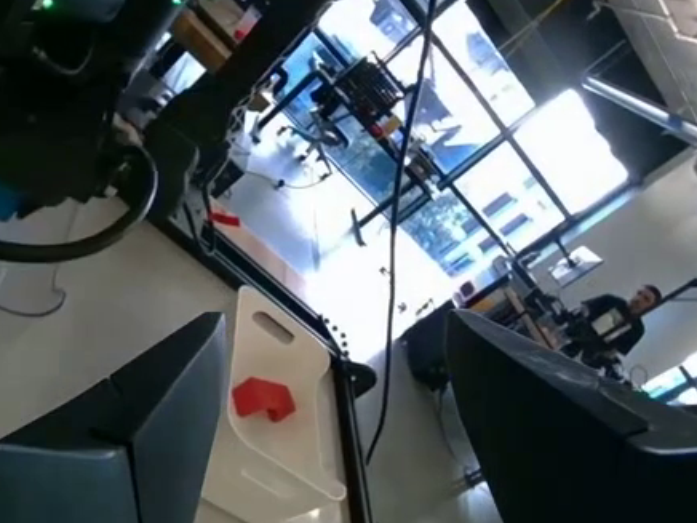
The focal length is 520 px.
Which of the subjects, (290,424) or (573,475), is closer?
(573,475)

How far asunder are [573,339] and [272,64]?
11.967ft

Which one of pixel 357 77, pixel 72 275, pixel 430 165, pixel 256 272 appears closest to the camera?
pixel 72 275

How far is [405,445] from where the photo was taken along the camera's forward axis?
2.90 metres

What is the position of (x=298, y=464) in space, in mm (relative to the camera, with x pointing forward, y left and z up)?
(497, 49, -193)

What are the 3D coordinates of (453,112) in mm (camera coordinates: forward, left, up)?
(4712, -921, 1329)

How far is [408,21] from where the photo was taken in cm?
405.4

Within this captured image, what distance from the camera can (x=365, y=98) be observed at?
4120 mm

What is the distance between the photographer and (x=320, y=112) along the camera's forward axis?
4261 mm

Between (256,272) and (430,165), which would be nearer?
(256,272)

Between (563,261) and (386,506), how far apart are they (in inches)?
104.55

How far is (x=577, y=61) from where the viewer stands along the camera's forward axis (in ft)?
15.04

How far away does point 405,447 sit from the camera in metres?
2.88

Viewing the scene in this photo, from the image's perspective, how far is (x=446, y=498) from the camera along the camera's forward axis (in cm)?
291.2

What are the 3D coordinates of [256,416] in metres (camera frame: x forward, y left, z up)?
(0.537, 0.096, -0.161)

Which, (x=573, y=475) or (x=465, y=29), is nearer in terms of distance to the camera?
(x=573, y=475)

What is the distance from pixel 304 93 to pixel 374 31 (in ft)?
2.38

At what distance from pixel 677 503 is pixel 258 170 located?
3.66 meters

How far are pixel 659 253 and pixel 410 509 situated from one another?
3.36 meters

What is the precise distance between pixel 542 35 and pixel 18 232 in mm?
4843

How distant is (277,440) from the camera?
1.752 ft

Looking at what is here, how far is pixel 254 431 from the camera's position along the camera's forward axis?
52.3 centimetres

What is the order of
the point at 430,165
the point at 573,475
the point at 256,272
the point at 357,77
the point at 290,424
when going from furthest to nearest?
the point at 430,165 → the point at 357,77 → the point at 256,272 → the point at 290,424 → the point at 573,475
